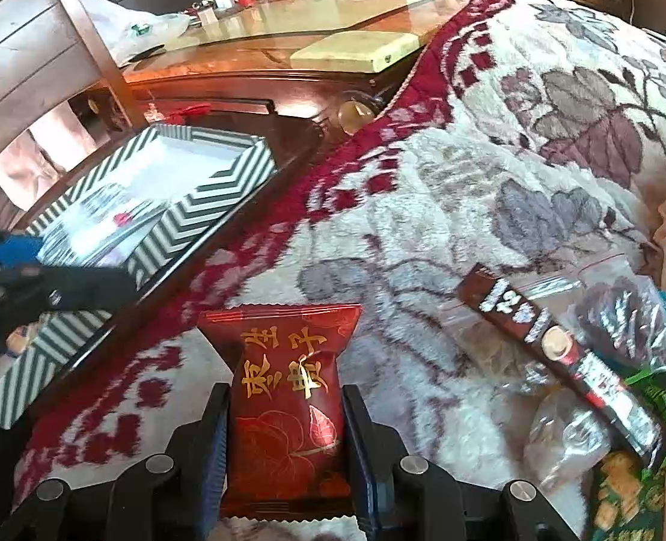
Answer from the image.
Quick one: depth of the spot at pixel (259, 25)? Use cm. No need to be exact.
83
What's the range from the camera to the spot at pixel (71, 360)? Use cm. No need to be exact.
22
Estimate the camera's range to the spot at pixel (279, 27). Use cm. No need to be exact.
75
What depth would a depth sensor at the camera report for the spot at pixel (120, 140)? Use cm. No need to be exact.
52
